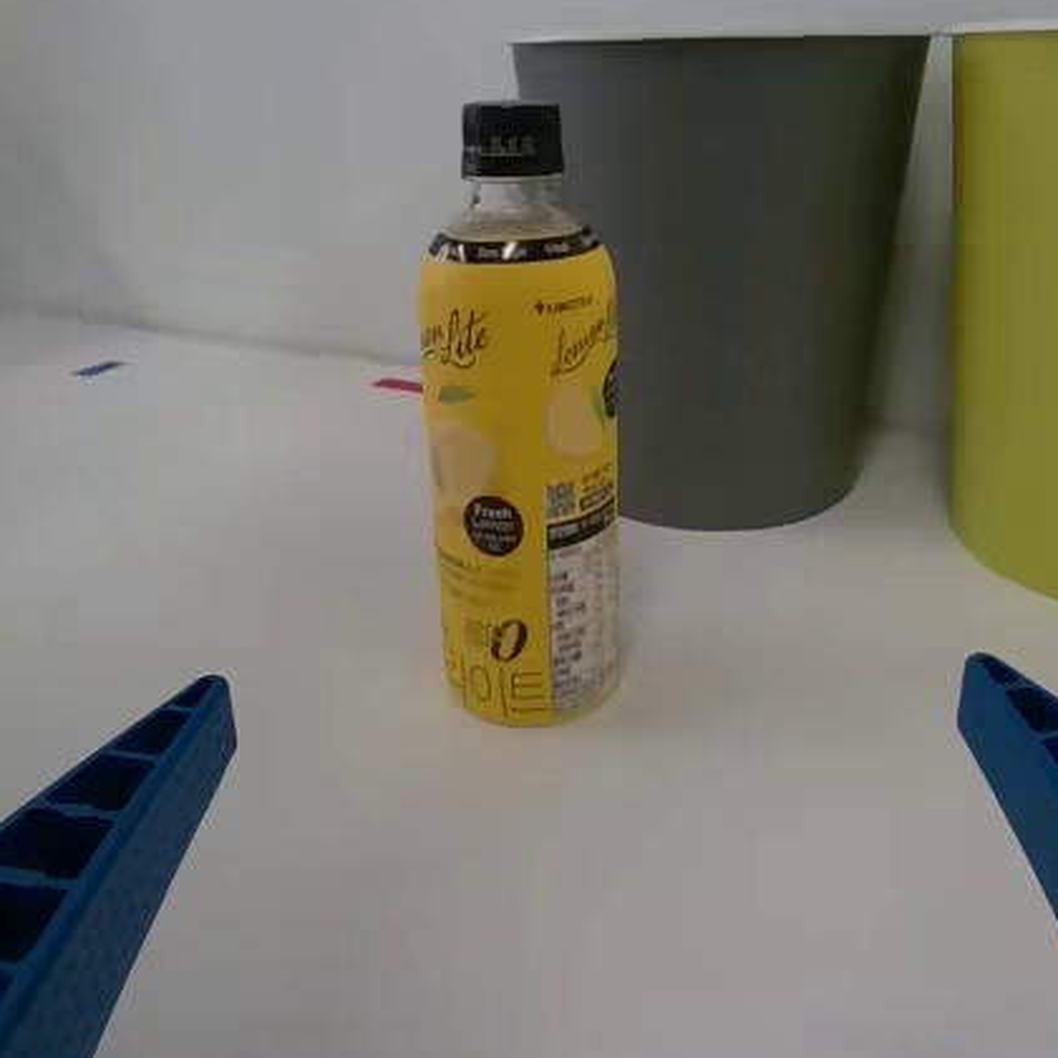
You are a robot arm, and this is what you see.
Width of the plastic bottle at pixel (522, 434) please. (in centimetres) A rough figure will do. 6
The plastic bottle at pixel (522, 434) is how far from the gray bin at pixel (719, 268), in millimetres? 159
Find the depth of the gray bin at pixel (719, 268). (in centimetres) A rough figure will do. 42
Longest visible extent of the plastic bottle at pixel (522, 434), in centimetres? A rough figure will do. 20
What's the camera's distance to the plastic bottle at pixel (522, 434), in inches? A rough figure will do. 12
